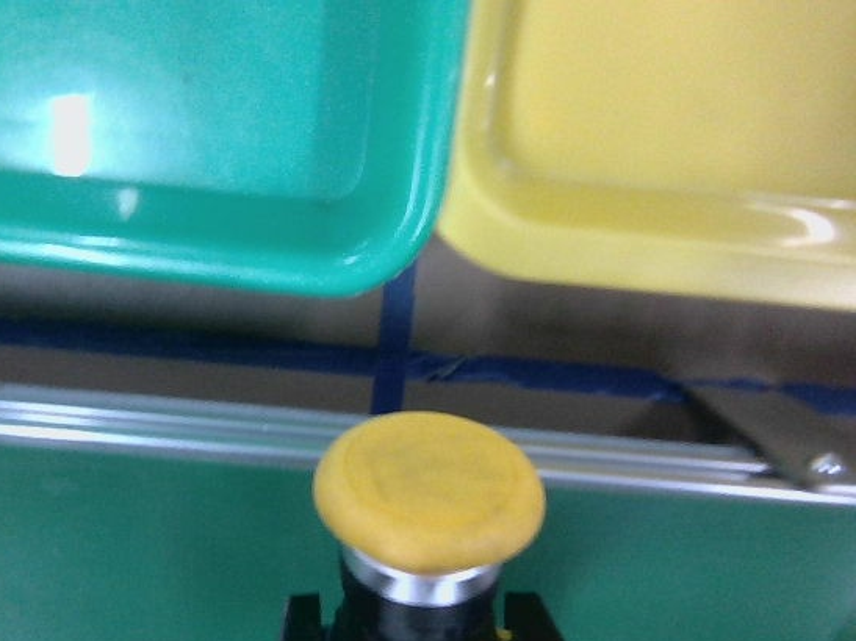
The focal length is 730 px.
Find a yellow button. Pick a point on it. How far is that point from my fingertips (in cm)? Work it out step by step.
Where the fingertips would meet: pixel (411, 637), depth ≈ 16.0 cm
Yellow button: pixel (429, 493), depth ≈ 12.8 cm
Forward = object depth - fingertip depth = 12.8 - 16.0 = -3.2 cm
Right of the fingertips ≈ 0.1 cm
Down from the fingertips ≈ -3.7 cm
Straight-line distance = √(forward² + right² + down²) = √((-3.2)² + 0.1² + (-3.7)²) = 4.9 cm
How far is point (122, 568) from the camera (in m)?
0.198
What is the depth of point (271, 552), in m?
0.197
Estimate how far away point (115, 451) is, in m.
0.189
